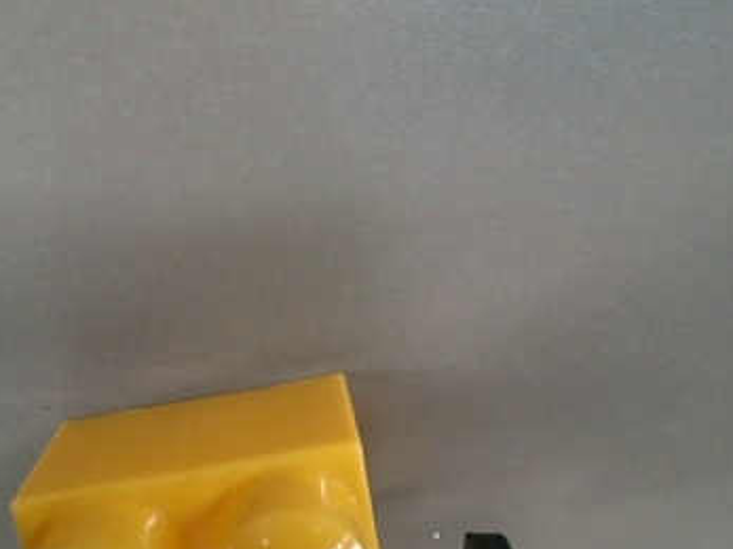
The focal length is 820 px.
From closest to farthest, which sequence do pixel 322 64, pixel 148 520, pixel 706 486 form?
pixel 148 520 < pixel 322 64 < pixel 706 486

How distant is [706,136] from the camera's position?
0.18 m

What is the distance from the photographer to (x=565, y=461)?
18.8 centimetres

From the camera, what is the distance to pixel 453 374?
0.18m

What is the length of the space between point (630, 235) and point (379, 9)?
2.80 inches

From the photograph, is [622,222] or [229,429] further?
[622,222]

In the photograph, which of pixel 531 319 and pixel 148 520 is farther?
pixel 531 319

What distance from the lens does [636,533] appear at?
19.4 cm

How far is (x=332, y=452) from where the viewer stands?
145 mm

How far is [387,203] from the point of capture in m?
0.17

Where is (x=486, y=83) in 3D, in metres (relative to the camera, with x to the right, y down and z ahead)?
(0.024, -0.039, 0.169)

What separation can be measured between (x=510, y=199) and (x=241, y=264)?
5.8 cm

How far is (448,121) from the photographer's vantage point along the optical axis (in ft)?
0.56

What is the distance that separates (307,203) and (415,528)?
0.08m

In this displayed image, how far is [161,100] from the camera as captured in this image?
0.529 ft

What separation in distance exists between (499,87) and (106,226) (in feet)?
0.28

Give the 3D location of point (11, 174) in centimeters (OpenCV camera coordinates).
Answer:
(-7.3, -2.0, 16.0)

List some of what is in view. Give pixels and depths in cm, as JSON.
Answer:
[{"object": "yellow block", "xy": [203, 539], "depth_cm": 14.1}]
